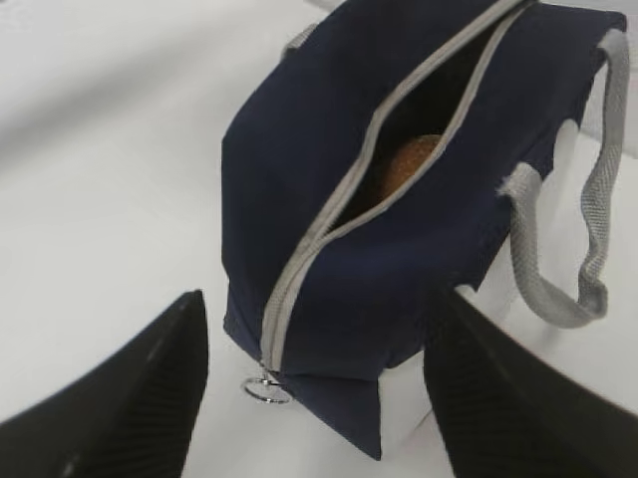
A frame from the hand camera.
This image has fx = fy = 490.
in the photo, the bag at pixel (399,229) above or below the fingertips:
above
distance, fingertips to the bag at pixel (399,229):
0.067 metres
